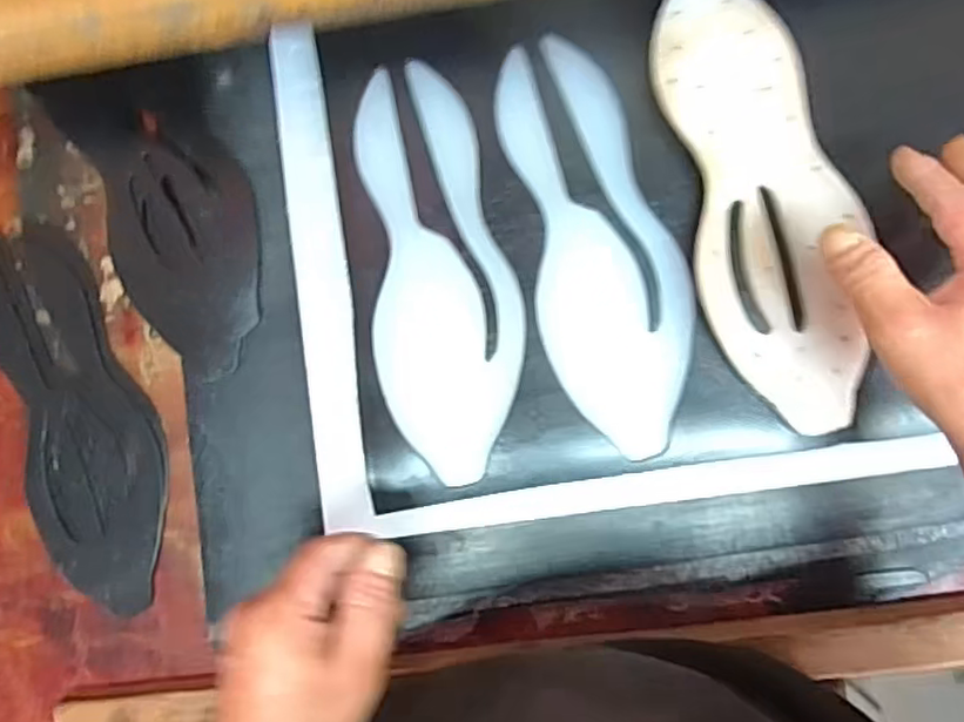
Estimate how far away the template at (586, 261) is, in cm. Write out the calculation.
Endpoints: (559, 36), (647, 459)
Real size ~ 28.0 cm
Apparent size = sqrt((647 - 559)**2 + (459 - 36)**2) = 432 px
Focal length ~ 740 px
Distance = focal length * real size / apparent size = 740 * 28.0 / 432 = 48.0 cm
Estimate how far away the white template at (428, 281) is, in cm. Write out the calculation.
Endpoints: (422, 63), (463, 486)
Real size ~ 27.9 cm
Apparent size = sqrt((463 - 422)**2 + (486 - 63)**2) = 425 px
Distance = focal length * real size / apparent size = 740 * 27.9 / 425 = 48.6 cm
